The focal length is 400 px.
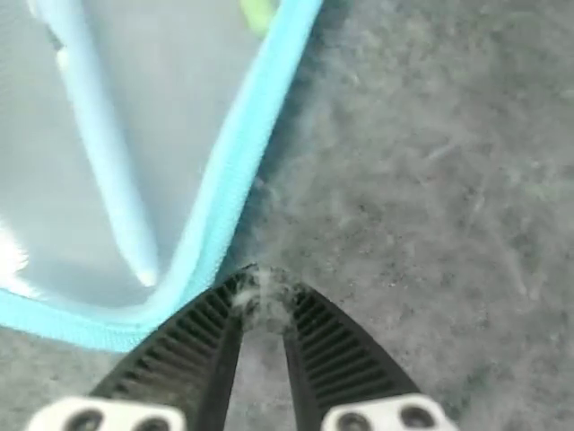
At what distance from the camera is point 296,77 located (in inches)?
5.49

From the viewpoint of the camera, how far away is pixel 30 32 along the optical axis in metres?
0.133

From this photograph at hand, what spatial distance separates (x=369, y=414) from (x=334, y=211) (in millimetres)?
80

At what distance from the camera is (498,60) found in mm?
142

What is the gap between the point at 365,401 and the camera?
81mm

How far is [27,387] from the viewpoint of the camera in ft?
0.479

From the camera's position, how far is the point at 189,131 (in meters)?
0.140

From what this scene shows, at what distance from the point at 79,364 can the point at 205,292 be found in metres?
0.069

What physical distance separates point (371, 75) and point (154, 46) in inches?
2.92

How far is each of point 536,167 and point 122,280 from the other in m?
0.154

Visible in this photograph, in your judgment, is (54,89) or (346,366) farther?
(54,89)

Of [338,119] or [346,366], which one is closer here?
[346,366]

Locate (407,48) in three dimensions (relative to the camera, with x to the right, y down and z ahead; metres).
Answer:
(0.039, -0.058, 0.140)

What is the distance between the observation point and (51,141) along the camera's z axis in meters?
0.137

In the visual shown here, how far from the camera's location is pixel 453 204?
0.147m

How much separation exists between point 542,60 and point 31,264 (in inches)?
7.59

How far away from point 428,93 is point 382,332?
0.088 meters

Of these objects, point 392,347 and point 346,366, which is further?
point 392,347

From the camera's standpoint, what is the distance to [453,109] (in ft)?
0.470

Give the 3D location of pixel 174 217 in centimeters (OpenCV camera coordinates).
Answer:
(-4.3, 0.1, 14.3)

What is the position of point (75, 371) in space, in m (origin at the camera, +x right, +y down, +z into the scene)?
(-0.079, 0.056, 0.146)
